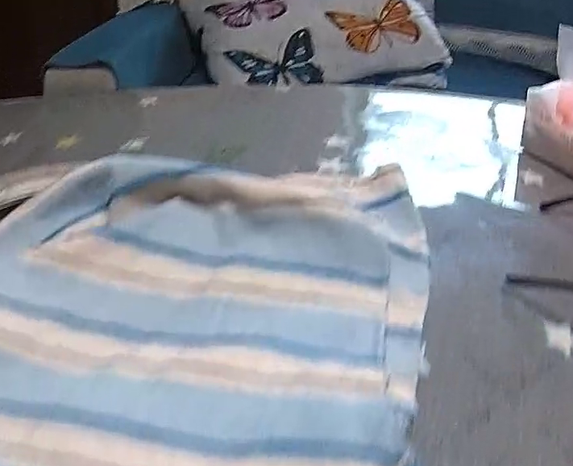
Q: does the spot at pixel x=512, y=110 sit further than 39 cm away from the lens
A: Yes
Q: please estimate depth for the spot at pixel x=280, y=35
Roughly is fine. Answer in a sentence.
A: The spot at pixel x=280, y=35 lies at roughly 150 cm from the camera.
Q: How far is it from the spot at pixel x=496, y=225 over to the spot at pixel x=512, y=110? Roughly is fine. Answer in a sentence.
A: As the crow flies, the spot at pixel x=496, y=225 to the spot at pixel x=512, y=110 is 23 cm.
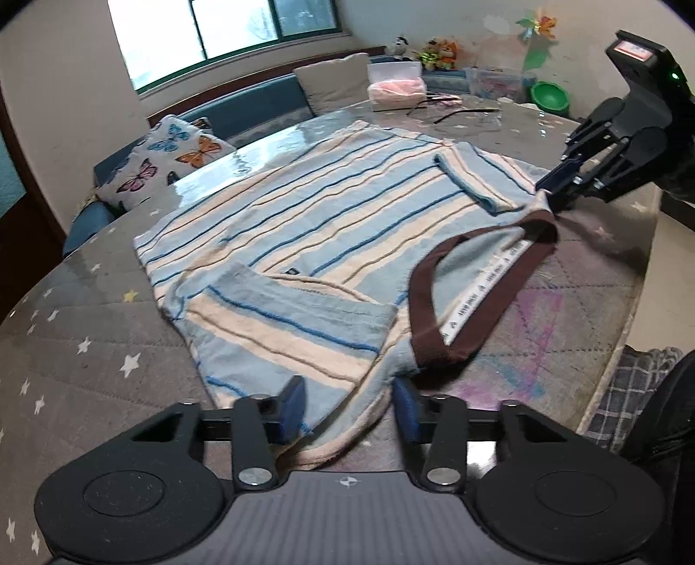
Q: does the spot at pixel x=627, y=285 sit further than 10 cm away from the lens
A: Yes
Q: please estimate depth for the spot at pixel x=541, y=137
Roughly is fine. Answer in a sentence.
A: The spot at pixel x=541, y=137 lies at roughly 41 cm from the camera.
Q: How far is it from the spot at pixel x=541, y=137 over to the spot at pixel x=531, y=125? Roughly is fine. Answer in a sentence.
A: As the crow flies, the spot at pixel x=541, y=137 to the spot at pixel x=531, y=125 is 7 cm.
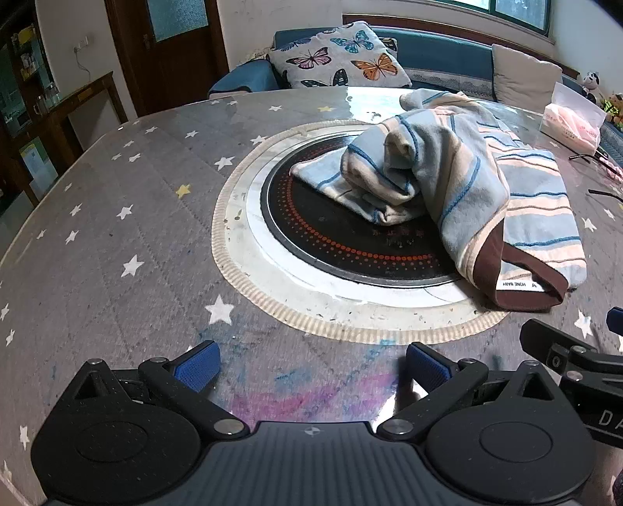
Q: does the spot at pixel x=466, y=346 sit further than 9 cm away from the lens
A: Yes
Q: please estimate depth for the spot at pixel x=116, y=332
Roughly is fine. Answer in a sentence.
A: The spot at pixel x=116, y=332 lies at roughly 18 cm from the camera.
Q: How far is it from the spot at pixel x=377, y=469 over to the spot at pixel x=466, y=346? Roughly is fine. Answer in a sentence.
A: As the crow flies, the spot at pixel x=377, y=469 to the spot at pixel x=466, y=346 is 13 cm.
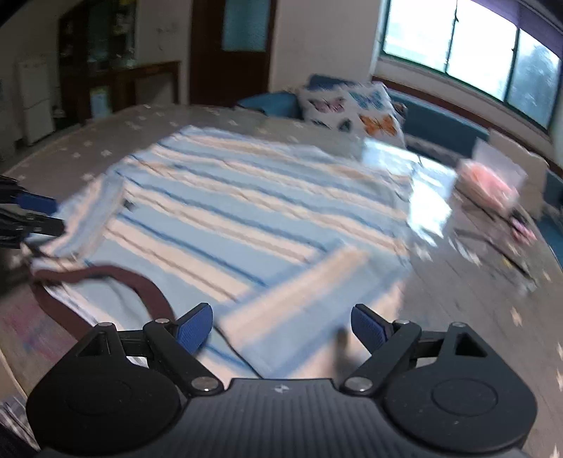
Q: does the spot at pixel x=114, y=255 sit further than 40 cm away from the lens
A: No
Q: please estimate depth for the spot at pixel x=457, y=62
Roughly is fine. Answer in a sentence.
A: The spot at pixel x=457, y=62 lies at roughly 166 cm from the camera.
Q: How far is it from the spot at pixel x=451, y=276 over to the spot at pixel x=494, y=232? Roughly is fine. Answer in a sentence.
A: As the crow flies, the spot at pixel x=451, y=276 to the spot at pixel x=494, y=232 is 20 cm.
